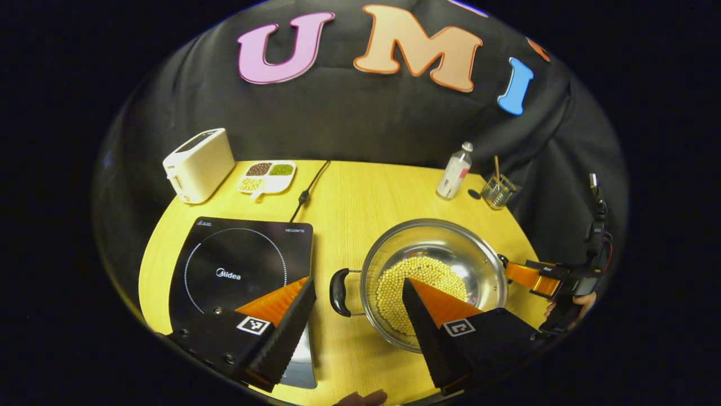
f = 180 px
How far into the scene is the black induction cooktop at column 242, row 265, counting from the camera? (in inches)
8.3 inches
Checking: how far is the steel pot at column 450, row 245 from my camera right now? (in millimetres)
282 millimetres
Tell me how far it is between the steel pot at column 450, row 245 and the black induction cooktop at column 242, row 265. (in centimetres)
34.1 centimetres
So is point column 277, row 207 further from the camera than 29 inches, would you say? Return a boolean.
false
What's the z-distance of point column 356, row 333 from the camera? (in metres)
0.203 metres
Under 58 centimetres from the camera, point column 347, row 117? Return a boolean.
true
